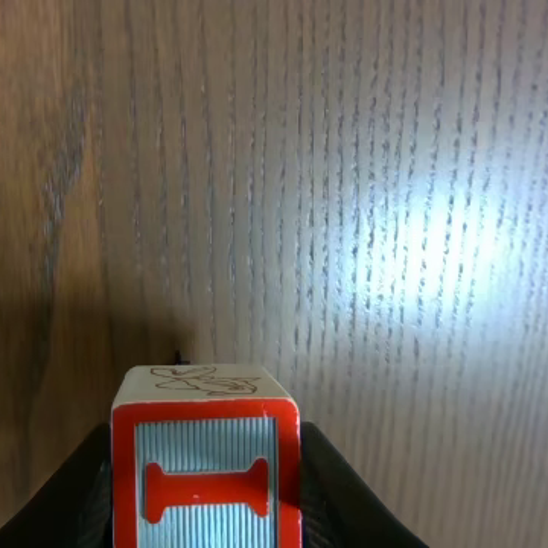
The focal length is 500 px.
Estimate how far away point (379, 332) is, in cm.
13.1
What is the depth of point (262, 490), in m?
0.077
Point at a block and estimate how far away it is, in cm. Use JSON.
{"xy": [204, 417], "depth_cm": 7.6}
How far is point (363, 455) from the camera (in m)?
0.139
